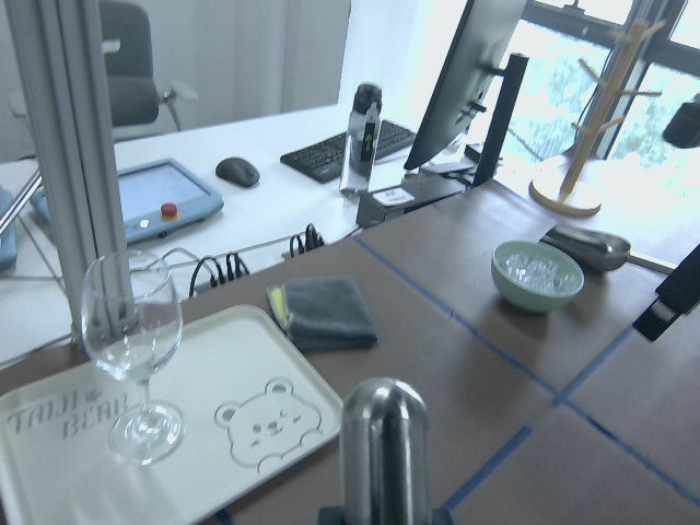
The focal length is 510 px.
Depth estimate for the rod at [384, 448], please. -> 12.5 centimeters or so.
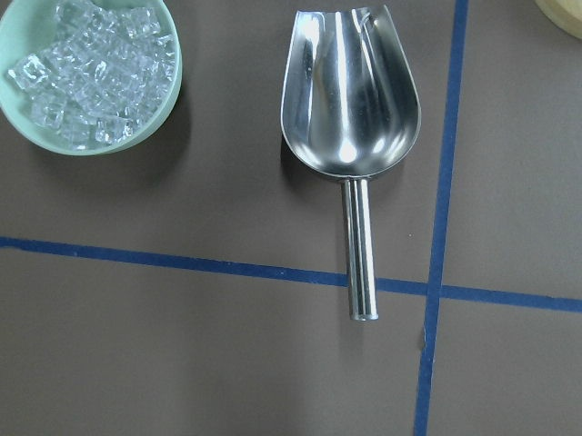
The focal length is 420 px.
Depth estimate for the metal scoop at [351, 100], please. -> 31.0 centimeters or so.
